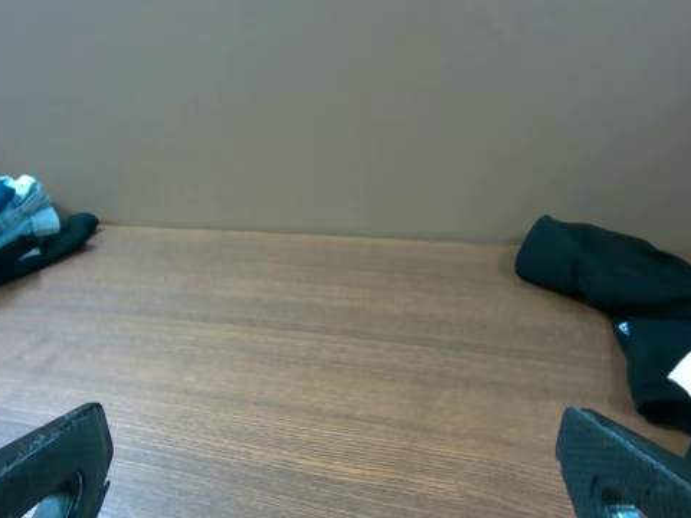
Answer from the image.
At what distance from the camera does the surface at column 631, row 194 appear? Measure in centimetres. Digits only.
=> 54.8
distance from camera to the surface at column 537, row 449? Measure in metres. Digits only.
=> 0.314
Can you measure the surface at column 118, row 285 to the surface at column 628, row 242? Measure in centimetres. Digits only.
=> 58.6
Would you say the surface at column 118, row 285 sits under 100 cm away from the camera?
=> Yes
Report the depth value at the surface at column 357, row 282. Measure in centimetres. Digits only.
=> 53.2
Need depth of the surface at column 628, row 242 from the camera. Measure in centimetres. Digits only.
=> 51.6
